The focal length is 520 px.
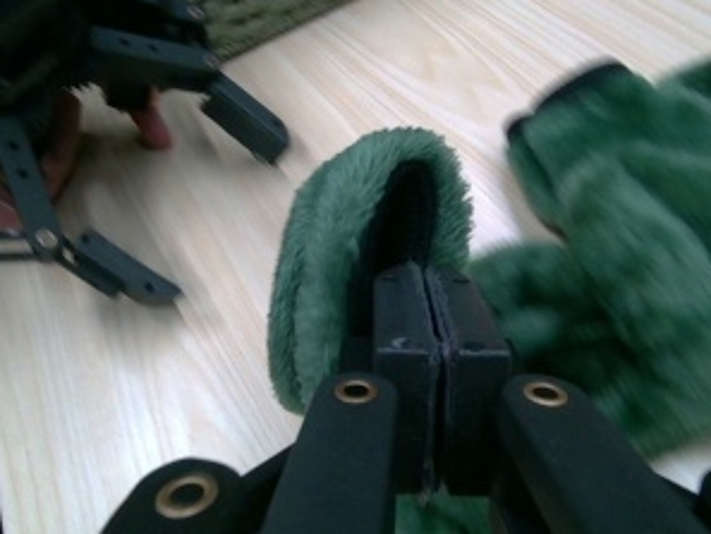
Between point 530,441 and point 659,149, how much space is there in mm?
140

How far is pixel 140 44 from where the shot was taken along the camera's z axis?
8.12 inches

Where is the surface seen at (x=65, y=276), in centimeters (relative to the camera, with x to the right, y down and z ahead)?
(-12.7, 0.4, 23.1)

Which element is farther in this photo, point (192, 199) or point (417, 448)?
point (192, 199)

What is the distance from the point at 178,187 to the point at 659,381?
21.2 centimetres

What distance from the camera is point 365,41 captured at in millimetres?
288

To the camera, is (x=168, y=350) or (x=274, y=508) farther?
(x=168, y=350)

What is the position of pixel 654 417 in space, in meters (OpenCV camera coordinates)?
(0.078, 0.039, 0.133)

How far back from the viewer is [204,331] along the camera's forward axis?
20.2cm

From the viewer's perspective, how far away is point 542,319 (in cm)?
14.4

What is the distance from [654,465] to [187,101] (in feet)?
0.886

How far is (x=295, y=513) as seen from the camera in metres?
0.049

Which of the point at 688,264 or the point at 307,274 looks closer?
the point at 307,274

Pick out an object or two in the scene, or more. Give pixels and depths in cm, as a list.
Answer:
- garment (341, 247): 10.2 cm
- fleece (685, 255): 13.4 cm
- basket (257, 13): 28.8 cm

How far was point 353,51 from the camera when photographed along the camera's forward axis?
0.937 feet

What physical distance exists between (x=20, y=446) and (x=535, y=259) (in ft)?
0.622

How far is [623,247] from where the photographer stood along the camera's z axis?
0.135 metres

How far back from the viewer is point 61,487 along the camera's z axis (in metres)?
0.178
